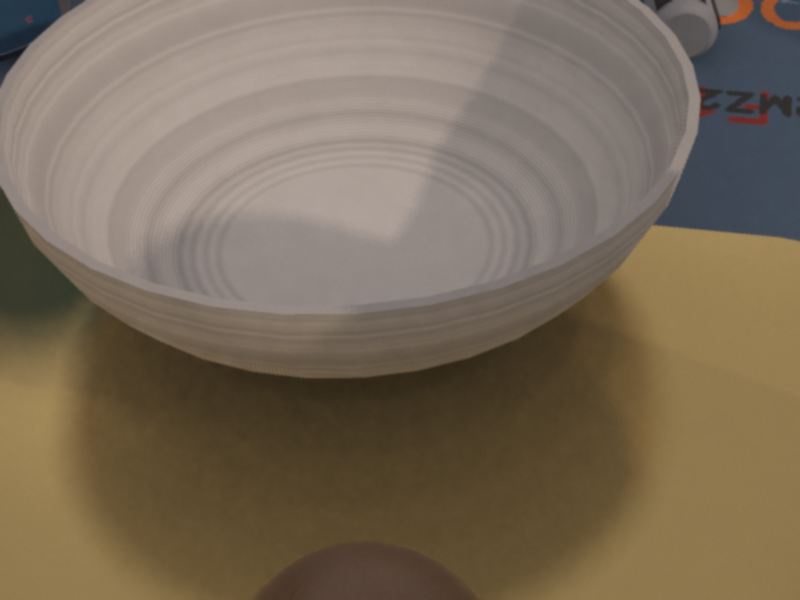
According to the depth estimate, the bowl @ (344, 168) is 46cm from the camera.
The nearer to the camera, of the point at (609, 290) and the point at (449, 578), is the point at (449, 578).
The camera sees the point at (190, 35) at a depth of 47cm.
